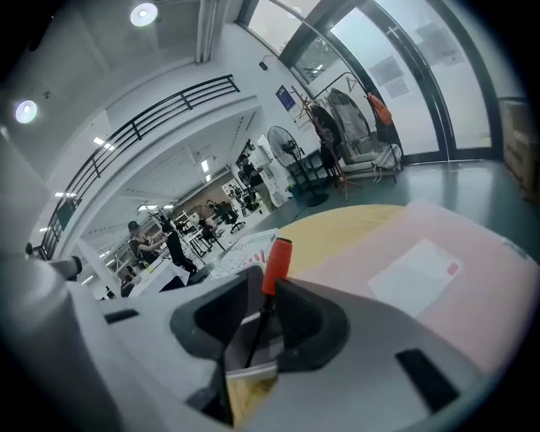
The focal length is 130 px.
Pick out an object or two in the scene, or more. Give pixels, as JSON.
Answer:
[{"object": "screwdriver", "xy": [278, 256]}]

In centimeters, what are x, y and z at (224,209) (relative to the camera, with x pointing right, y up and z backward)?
(-128.5, 16.6, -399.4)

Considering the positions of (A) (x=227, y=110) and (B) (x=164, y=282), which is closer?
(B) (x=164, y=282)

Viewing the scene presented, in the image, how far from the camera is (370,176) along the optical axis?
63.79 inches

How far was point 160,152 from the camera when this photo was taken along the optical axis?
1827 mm

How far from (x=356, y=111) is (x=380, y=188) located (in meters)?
1.131

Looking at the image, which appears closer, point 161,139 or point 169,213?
point 161,139

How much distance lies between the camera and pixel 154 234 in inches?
141.32

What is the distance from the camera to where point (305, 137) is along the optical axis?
87.02 inches

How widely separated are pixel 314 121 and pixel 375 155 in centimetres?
126.9

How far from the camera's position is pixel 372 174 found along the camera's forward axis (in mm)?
1539

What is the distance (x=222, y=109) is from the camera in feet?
7.094

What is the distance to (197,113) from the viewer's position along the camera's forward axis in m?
1.941

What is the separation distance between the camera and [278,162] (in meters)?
2.763

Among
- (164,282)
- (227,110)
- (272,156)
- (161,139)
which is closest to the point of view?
(164,282)

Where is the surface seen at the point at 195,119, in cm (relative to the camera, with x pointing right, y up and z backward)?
(-135.8, 189.6, -199.1)

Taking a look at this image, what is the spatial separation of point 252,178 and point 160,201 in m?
3.363

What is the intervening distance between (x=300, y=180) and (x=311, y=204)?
3.188ft
